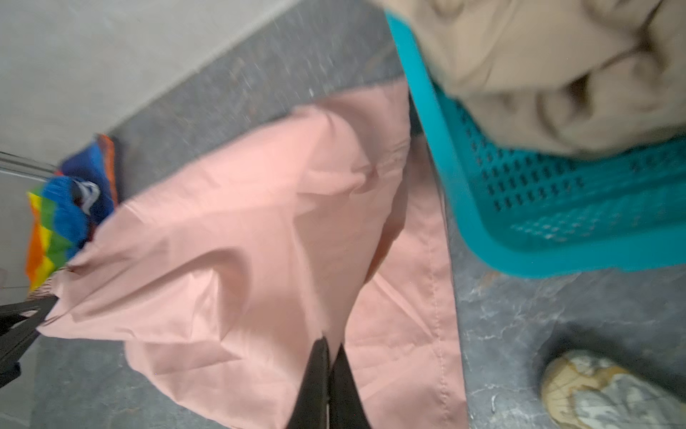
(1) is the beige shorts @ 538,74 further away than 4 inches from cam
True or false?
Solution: true
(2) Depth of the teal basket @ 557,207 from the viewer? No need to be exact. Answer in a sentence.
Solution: The scene depth at the teal basket @ 557,207 is 8 inches.
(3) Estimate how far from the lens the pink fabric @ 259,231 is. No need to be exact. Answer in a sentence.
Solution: The estimated depth of the pink fabric @ 259,231 from the camera is 12 inches.
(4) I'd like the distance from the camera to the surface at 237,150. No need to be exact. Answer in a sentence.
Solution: Measured from the camera, the surface at 237,150 is 12 inches away.
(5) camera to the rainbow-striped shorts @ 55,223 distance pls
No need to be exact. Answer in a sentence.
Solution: The rainbow-striped shorts @ 55,223 sit 18 inches from the camera.
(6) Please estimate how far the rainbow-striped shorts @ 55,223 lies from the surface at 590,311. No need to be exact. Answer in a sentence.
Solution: The rainbow-striped shorts @ 55,223 and the surface at 590,311 sit about 30 inches from each other.
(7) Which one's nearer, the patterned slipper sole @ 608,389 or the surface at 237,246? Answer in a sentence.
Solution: In the depth comparison of the patterned slipper sole @ 608,389 and the surface at 237,246, the closer one is the patterned slipper sole @ 608,389.
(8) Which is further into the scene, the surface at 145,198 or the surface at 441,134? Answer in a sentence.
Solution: Of the surface at 145,198 and the surface at 441,134, the one farther from the camera is the surface at 145,198.
